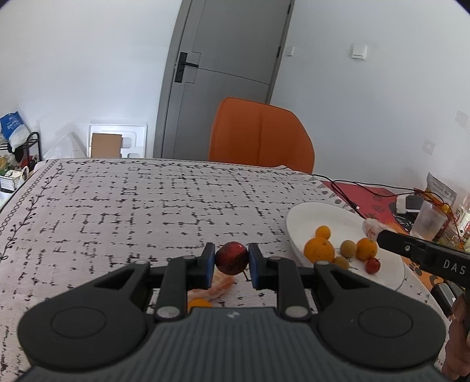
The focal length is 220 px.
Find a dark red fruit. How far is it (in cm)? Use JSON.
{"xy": [232, 255], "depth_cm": 12.9}
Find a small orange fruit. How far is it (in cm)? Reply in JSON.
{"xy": [367, 248], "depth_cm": 28.2}
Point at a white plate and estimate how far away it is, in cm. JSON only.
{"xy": [304, 218], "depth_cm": 32.9}
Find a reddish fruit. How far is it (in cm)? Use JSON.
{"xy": [372, 266], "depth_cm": 26.2}
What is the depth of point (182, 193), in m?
0.362
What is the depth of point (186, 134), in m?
1.639
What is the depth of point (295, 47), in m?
1.356
